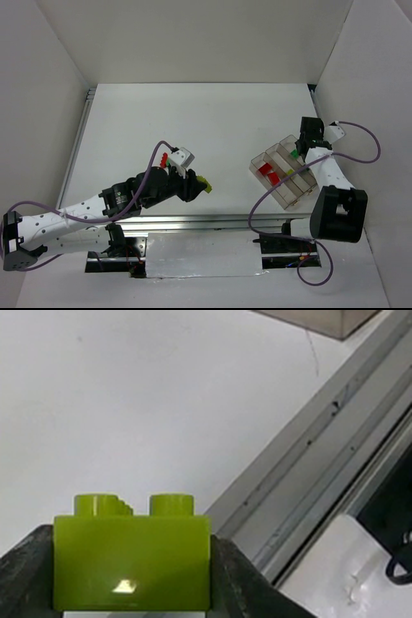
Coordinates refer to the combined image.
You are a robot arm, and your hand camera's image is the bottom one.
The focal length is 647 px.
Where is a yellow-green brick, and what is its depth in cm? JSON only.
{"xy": [130, 551], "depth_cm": 12.8}
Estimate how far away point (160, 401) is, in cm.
42.3
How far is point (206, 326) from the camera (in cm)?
45.3
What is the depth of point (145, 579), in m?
0.13
